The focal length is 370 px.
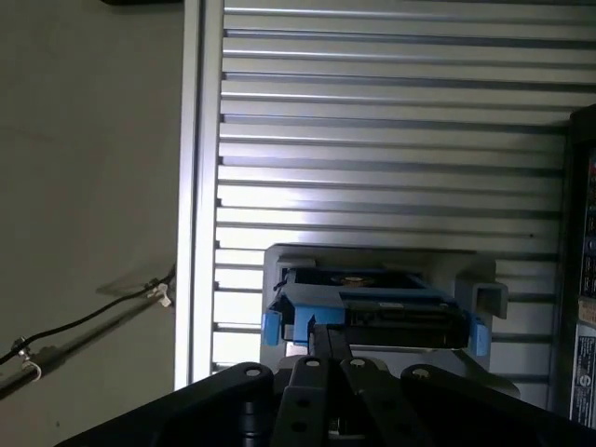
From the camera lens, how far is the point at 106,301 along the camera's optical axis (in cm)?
116.1

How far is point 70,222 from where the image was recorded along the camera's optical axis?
3.781 ft

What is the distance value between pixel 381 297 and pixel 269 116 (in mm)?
205

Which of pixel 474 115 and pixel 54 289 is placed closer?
pixel 474 115

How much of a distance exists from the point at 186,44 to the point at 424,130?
236 mm

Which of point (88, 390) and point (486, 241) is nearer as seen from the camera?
point (486, 241)

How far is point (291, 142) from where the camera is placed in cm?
34.6

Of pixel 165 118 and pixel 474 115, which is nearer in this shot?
pixel 474 115

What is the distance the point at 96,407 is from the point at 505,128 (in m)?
1.375

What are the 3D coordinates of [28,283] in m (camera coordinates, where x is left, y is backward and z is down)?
(0.856, -1.160, 0.175)

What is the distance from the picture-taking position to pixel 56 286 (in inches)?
45.73

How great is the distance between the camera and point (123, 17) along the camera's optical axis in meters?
1.137

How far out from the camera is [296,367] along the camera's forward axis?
105mm

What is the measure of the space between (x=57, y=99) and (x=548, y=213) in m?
1.331

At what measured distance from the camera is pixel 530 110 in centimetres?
33.8

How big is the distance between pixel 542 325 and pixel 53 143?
1326 mm

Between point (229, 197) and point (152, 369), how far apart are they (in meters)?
1.038

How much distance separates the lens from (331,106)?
343 millimetres

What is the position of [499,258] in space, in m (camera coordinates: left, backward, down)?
(-0.190, -0.345, 0.028)

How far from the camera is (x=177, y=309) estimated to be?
344 millimetres

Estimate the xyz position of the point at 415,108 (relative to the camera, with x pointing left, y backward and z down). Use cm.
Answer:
(-11.0, -34.0, -11.1)
